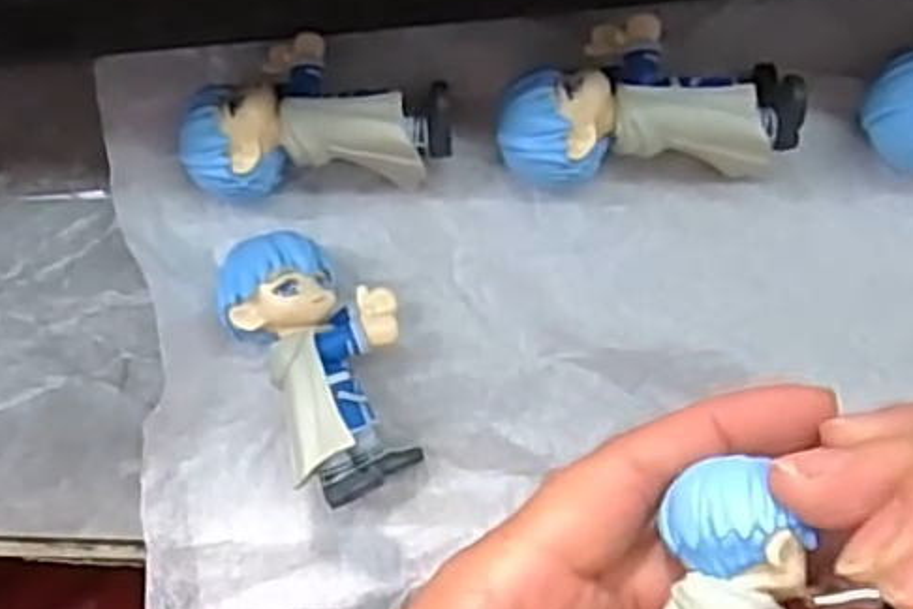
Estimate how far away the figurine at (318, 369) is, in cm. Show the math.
Edge pixels: (263, 233), (379, 487)
True size ≈ 6.2 cm
Size in the image = √((379 - 263)² + (487 - 233)²) = 279 px
Focal length ≈ 1090 px
Depth = focal length · true size / size in the image = 1090 · 6.2 / 279 = 24.2 cm
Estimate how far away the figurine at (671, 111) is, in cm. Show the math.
Edge pixels: (500, 109), (808, 93)
True size ≈ 6.8 cm
Size in the image = √((808 - 500)² + (109 - 93)²) = 308 px
Depth = focal length · true size / size in the image = 1090 · 6.8 / 308 = 24.1 cm
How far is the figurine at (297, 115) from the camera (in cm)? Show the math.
Edge pixels: (179, 126), (448, 103)
True size ≈ 6.1 cm
Size in the image = √((448 - 179)² + (126 - 103)²) = 270 px
Depth = focal length · true size / size in the image = 1090 · 6.1 / 270 = 24.6 cm
